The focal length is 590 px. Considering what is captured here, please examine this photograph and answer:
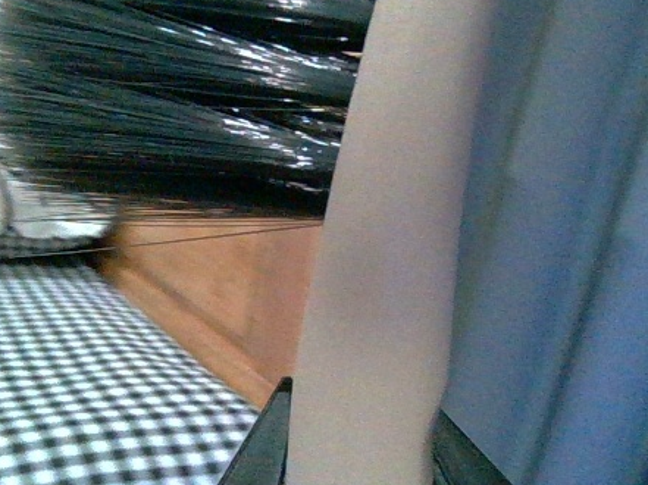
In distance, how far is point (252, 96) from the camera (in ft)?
0.37

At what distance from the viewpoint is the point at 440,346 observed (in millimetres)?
80

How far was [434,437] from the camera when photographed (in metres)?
0.08

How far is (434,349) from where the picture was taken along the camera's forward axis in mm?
79

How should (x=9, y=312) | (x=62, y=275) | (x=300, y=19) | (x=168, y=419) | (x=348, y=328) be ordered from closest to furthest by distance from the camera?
(x=348, y=328)
(x=300, y=19)
(x=168, y=419)
(x=9, y=312)
(x=62, y=275)

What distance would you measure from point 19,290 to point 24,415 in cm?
39.2

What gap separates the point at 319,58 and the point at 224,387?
1.685 ft

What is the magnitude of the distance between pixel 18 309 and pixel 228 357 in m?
0.28

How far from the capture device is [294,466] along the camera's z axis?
0.07m

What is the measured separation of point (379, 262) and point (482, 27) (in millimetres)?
38

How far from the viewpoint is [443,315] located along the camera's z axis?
0.265 ft

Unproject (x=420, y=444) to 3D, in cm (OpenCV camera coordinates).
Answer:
(1.3, 2.6, 7.6)

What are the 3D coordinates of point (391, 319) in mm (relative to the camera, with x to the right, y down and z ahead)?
(9, 10, 77)

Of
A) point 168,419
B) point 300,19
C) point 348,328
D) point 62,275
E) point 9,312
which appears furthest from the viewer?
point 62,275

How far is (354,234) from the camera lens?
0.08m

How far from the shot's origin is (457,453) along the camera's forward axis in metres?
0.08

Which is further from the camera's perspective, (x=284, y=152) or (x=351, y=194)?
(x=284, y=152)

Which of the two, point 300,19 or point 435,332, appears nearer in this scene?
point 435,332

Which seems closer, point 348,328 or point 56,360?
point 348,328

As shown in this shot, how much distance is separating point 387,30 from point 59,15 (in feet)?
0.22

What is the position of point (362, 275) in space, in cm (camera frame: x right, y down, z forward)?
(0.5, 0.4, 7.8)

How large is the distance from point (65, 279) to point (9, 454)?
489mm

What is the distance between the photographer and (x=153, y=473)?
41.2 centimetres
